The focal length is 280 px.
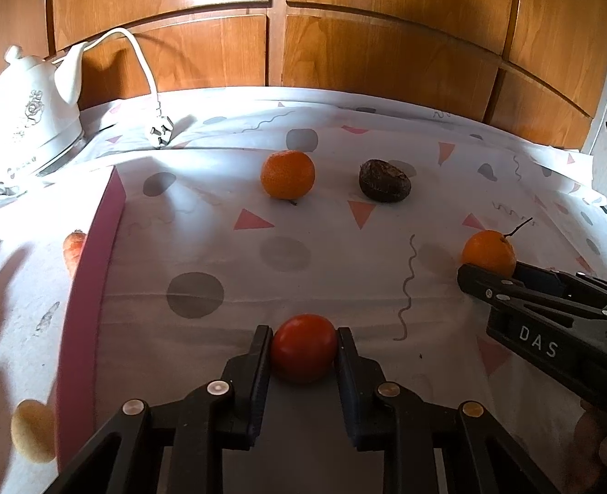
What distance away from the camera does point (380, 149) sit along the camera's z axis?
26.1 centimetres

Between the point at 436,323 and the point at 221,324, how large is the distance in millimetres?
112

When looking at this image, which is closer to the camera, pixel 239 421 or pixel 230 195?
pixel 239 421

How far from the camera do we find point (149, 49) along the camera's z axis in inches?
11.39

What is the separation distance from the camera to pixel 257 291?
142 millimetres

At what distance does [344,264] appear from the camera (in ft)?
0.538

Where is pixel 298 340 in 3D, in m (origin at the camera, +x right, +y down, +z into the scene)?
(-0.002, 0.035, 0.101)

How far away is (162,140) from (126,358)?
0.247 m

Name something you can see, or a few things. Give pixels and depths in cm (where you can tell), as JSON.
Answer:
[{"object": "kettle", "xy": [27, 117]}, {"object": "carrot", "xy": [74, 245], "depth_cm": 12.6}, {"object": "tomato", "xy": [303, 352], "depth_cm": 10.0}, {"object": "tray", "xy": [90, 290], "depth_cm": 11.3}]

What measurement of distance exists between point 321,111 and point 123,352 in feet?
1.129

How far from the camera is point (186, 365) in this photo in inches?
4.24

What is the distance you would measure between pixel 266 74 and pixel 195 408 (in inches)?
16.34

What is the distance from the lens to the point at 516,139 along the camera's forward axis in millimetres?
394

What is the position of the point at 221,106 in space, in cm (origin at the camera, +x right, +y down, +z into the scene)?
(-10.9, -19.1, 33.7)

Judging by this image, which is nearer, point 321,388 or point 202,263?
point 321,388

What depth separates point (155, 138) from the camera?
26.4 centimetres

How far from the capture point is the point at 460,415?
61 mm

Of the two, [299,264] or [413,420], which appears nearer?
[413,420]
